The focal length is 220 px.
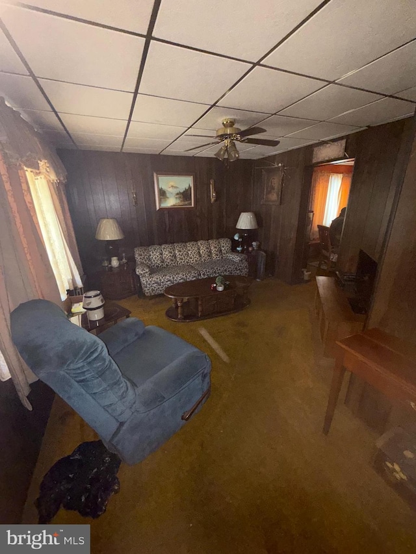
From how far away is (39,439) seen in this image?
5.55ft

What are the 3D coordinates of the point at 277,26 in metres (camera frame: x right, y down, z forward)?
(0.34, -1.21, 1.08)

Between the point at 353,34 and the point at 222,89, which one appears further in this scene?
the point at 222,89

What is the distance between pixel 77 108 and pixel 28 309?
190 centimetres

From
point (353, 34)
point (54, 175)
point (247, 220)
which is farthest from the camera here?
point (247, 220)

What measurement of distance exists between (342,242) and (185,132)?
2.74 metres

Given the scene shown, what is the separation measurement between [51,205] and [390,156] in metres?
4.22

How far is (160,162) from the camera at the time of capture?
4.45 meters

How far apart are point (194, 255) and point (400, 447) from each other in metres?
4.01

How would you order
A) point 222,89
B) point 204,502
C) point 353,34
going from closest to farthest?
point 353,34 → point 204,502 → point 222,89

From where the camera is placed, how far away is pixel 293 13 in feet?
3.29

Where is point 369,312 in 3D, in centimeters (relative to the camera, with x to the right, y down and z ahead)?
(121, 26, 167)

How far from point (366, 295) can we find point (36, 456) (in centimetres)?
328

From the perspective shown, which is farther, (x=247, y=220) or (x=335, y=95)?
(x=247, y=220)

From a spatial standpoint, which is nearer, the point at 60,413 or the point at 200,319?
the point at 60,413

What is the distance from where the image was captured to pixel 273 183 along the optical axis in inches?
184

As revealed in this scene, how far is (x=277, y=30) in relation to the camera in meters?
1.10

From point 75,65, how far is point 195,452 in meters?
2.71

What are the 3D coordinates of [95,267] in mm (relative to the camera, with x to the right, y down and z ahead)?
(-2239, -181, 4418)

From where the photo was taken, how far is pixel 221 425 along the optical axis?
6.01 feet

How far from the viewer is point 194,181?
188 inches

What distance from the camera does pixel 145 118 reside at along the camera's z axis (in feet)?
7.71

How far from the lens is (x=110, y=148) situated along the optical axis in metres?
3.81
